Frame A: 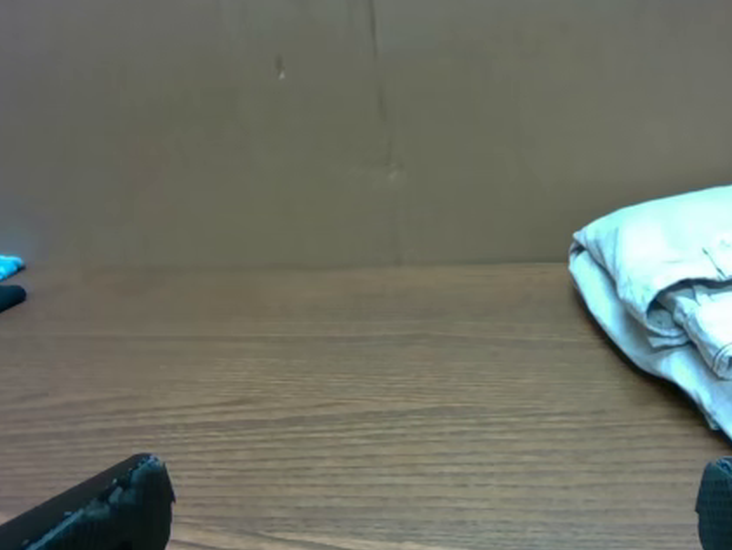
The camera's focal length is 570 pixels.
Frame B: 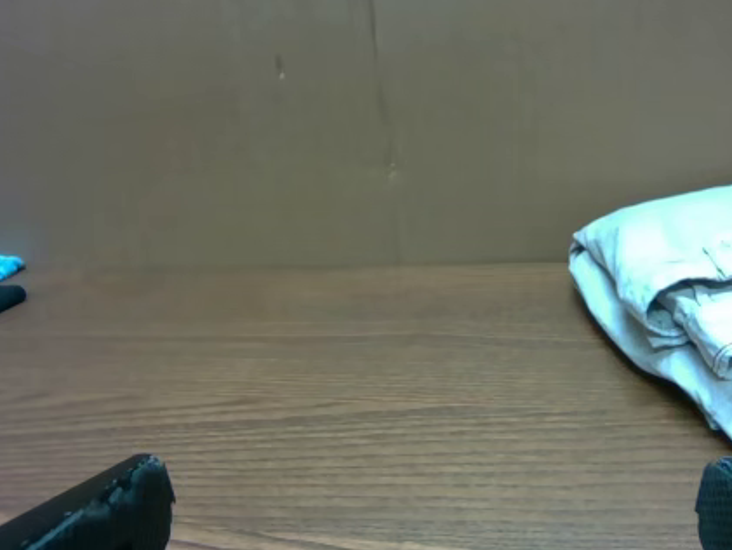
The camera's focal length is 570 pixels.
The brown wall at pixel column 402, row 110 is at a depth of 56.9 centimeters.
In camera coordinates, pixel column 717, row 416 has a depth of 32.8 centimeters.
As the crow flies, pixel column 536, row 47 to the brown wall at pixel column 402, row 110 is 14.2 centimeters.
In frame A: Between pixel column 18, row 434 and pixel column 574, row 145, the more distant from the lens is pixel column 574, row 145.
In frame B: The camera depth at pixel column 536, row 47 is 51.0 centimeters.
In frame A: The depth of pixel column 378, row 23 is 53.4 centimeters.
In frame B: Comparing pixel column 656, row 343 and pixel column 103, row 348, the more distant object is pixel column 103, row 348.
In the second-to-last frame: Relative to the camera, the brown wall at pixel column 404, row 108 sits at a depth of 56.7 centimeters.
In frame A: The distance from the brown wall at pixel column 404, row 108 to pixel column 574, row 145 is 17.5 centimeters.
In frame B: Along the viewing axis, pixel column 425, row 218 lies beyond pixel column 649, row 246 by 21.8 centimeters.
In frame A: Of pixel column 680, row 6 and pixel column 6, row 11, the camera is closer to pixel column 680, row 6.
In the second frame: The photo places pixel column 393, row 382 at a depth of 44.5 centimeters.
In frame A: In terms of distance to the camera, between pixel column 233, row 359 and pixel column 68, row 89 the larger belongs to pixel column 68, row 89.
